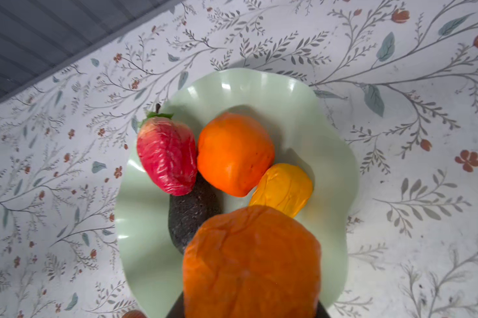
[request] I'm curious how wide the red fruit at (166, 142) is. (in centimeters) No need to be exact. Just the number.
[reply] 5
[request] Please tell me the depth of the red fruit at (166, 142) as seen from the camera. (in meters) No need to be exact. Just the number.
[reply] 0.19
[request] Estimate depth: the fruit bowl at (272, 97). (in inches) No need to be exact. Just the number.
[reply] 8
